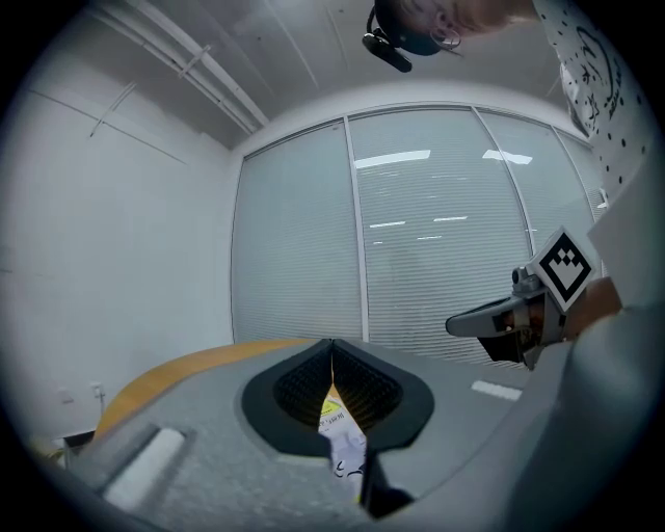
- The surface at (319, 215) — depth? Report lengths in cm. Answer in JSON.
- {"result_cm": 102.2}
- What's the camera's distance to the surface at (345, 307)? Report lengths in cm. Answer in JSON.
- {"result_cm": 89.8}
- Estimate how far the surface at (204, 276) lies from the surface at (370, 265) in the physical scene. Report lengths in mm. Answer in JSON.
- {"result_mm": 1344}
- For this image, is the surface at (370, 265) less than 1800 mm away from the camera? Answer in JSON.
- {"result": true}
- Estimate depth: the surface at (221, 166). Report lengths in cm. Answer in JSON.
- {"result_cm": 138.1}
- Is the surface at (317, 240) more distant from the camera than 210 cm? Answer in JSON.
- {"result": false}
